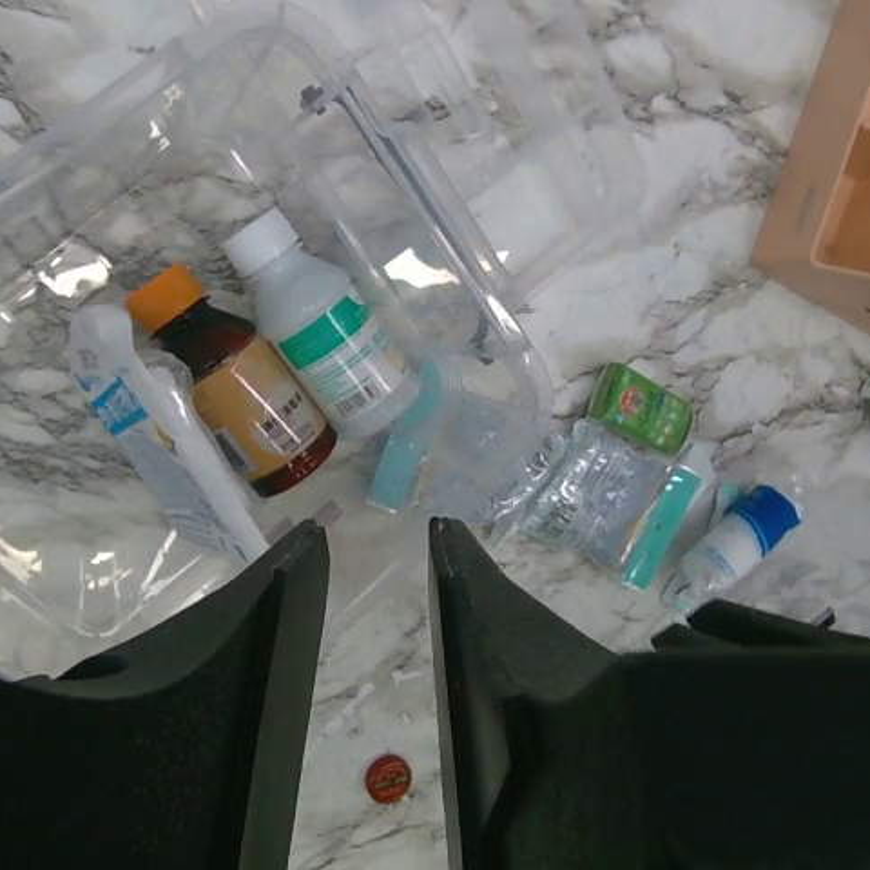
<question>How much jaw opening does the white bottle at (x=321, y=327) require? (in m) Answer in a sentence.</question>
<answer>The span of the white bottle at (x=321, y=327) from edge to edge is 0.041 meters.</answer>
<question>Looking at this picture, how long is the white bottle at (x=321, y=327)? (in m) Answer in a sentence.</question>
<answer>The real-world length of the white bottle at (x=321, y=327) comes to approximately 0.099 meters.</answer>
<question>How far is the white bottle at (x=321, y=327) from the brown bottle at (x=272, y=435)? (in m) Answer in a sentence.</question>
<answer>In the real scene, the white bottle at (x=321, y=327) and the brown bottle at (x=272, y=435) are separated by 0.048 meters, point to point.</answer>
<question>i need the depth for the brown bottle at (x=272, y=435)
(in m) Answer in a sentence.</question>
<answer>The depth of the brown bottle at (x=272, y=435) is 0.288 meters.</answer>
